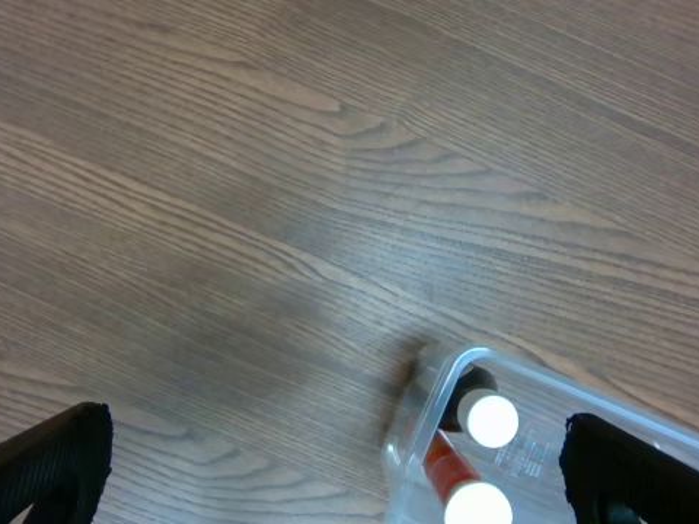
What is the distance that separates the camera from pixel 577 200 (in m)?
0.40

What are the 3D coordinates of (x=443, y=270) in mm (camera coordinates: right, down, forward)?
(75, 6, 384)

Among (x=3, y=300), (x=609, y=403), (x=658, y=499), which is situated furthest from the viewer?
(x=609, y=403)

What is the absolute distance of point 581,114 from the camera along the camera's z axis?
40.1 centimetres

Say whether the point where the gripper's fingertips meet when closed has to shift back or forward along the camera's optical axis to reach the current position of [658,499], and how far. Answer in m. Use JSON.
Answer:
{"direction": "back", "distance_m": 0.026}

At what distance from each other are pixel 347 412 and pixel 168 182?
0.23m

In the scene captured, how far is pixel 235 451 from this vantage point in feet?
1.19

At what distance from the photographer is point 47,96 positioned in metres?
0.35

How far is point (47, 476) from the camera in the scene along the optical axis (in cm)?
7.4

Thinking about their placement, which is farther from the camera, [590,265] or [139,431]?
[590,265]

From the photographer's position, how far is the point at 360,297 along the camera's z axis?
1.233ft

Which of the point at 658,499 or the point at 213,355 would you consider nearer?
the point at 658,499

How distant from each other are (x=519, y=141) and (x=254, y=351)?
0.27 metres

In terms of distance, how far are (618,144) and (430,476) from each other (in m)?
0.31

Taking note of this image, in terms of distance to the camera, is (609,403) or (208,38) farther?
(609,403)

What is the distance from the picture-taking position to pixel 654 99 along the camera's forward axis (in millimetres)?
409

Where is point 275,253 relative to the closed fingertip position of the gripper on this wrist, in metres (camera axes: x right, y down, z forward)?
(-0.054, -0.040, 0.274)

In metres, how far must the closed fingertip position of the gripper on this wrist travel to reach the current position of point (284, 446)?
0.29

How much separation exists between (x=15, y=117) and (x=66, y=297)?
0.14 m

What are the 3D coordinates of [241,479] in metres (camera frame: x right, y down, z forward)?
(-0.084, 0.168, 0.361)

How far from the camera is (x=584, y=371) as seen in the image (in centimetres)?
39.5

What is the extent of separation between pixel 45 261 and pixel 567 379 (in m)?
0.42

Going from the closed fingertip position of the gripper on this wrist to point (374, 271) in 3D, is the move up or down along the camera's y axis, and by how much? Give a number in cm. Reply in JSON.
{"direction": "up", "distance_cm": 2.6}

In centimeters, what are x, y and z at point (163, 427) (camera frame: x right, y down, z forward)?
(-14.2, 12.6, 35.6)

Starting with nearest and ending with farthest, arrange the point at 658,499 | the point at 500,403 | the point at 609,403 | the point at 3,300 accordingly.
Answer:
the point at 658,499, the point at 500,403, the point at 3,300, the point at 609,403

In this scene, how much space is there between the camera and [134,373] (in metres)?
0.35

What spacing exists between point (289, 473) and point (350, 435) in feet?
0.18
